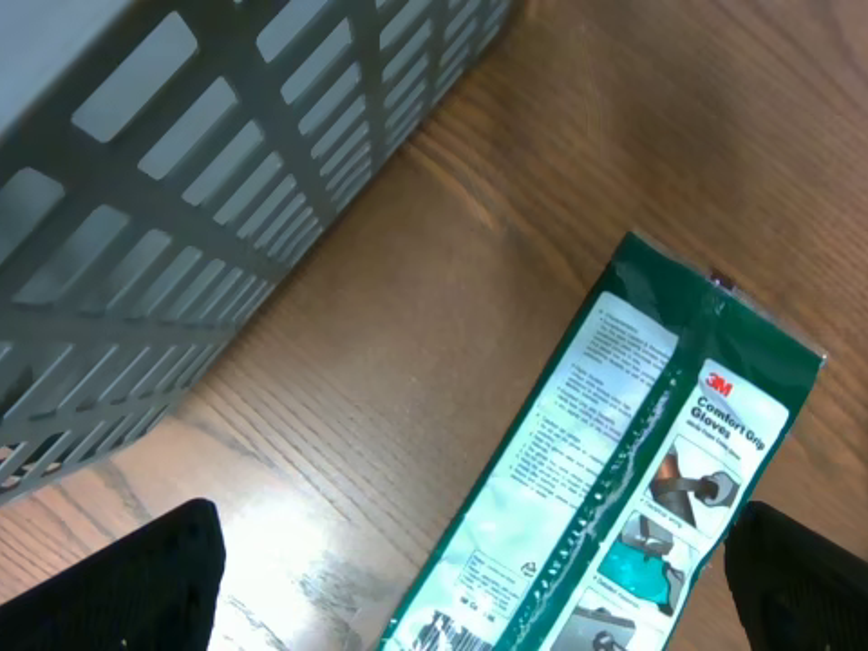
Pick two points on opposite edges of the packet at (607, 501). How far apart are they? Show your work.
Actual size ~ 12.8 cm
Edge pixels: (504, 439), (704, 560)
Size in pixels = sqrt((704 - 504)**2 + (560 - 439)**2) = 234 px
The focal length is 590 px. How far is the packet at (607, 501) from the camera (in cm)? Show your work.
Distance from the camera = focal length * actual size / size in pixels = 590 * 12.8 / 234 = 32.3 cm
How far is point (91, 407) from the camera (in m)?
0.20
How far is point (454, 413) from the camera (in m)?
0.33
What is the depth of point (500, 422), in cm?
33.5
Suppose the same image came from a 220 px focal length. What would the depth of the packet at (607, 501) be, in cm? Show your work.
Distance from the camera = focal length * actual size / size in pixels = 220 * 12.8 / 234 = 12.0 cm
